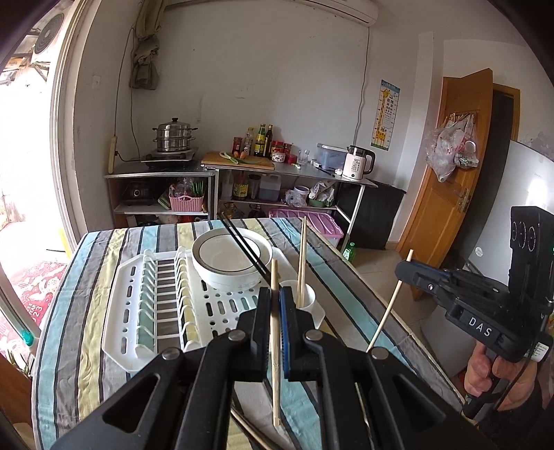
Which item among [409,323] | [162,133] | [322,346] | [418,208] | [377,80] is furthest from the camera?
[418,208]

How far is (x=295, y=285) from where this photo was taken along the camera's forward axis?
1.181 feet

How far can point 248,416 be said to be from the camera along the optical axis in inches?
8.20

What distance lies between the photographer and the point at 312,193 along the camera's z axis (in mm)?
1673

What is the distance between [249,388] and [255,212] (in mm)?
1538

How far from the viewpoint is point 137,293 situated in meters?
0.344

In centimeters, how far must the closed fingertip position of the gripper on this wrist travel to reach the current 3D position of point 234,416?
22.1

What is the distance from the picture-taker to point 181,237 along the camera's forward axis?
21.05 inches

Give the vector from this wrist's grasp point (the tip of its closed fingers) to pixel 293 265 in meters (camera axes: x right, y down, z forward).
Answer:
(0.049, 0.032, 0.382)

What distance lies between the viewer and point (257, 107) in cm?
139.2

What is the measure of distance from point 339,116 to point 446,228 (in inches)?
48.96

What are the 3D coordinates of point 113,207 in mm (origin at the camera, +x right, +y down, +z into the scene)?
(-1071, -204, 1116)

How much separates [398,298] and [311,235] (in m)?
1.279

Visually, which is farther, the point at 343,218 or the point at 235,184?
the point at 343,218

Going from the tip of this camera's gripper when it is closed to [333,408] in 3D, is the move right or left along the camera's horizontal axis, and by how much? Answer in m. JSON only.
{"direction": "right", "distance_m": 0.017}

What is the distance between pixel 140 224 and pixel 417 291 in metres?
2.257

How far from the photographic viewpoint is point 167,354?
65mm

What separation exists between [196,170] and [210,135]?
0.483m

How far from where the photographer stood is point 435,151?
112.5 cm

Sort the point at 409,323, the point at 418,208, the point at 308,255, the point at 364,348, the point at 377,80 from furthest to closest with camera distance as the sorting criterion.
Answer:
the point at 418,208 → the point at 377,80 → the point at 409,323 → the point at 308,255 → the point at 364,348

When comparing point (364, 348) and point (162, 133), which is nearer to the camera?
point (364, 348)

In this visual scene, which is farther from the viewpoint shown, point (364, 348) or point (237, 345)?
point (364, 348)

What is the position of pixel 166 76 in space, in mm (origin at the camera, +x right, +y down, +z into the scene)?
(-801, -1209, 1094)

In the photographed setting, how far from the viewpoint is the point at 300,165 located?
4.873ft

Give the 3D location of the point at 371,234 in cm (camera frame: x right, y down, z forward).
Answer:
(97.2, -3.9, 196.1)

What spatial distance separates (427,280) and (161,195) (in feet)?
4.867

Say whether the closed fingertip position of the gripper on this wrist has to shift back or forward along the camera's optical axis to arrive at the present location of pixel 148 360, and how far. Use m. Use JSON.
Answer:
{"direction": "forward", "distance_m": 0.104}
